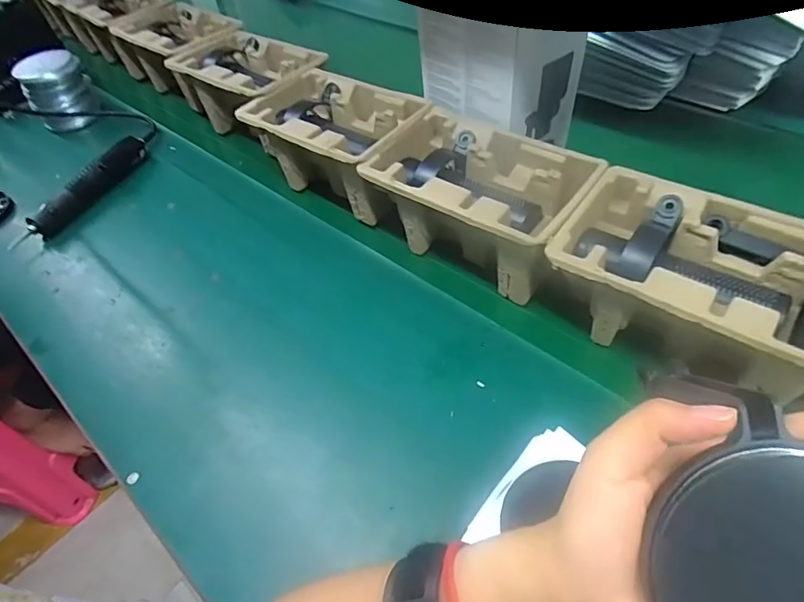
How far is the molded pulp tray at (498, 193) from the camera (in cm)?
55.7
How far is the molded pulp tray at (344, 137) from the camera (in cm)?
66.8
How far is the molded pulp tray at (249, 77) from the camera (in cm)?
77.4
